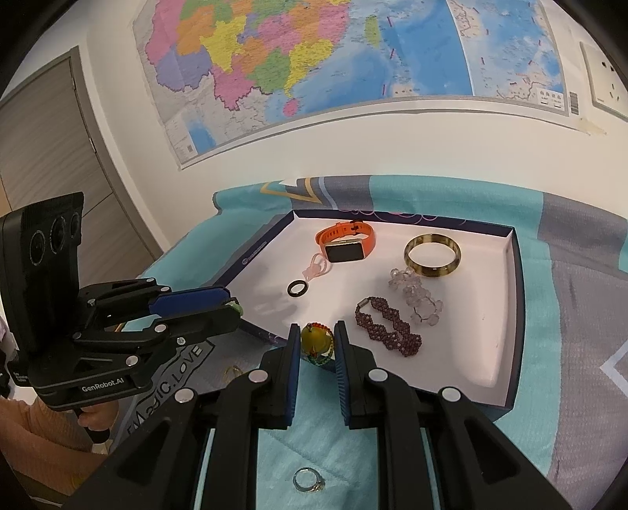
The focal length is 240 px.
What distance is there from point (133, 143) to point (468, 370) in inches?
50.01

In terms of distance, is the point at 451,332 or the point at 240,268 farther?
the point at 240,268

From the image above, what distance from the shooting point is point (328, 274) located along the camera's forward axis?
26.3cm

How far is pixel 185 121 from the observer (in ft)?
1.569

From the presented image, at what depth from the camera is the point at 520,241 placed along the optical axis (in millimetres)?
208

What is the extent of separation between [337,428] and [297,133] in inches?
16.16

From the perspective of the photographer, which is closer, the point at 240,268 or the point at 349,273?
the point at 349,273

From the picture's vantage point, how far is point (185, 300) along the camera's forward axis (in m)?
0.150

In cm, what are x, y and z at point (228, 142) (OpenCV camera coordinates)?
(-19.4, -28.9, 45.8)

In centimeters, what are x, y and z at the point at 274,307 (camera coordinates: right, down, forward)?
(-4.3, 3.8, 24.9)

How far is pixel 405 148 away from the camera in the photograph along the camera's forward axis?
0.934 feet

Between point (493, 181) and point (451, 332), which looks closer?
point (451, 332)

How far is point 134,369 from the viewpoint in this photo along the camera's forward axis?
0.267ft

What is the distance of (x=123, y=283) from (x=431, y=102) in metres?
0.381

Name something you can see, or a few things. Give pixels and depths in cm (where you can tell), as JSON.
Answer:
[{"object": "purple bead bracelet", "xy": [388, 332]}, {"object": "silver ring", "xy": [308, 480]}, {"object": "clear bead bracelet", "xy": [415, 295]}, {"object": "black ring", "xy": [296, 288]}, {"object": "tray", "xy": [514, 314], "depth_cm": 14.1}, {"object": "amber bangle", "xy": [431, 255]}]

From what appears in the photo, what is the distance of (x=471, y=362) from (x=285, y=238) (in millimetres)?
278

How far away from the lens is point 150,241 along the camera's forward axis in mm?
1209

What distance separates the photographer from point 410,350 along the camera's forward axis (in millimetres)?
165
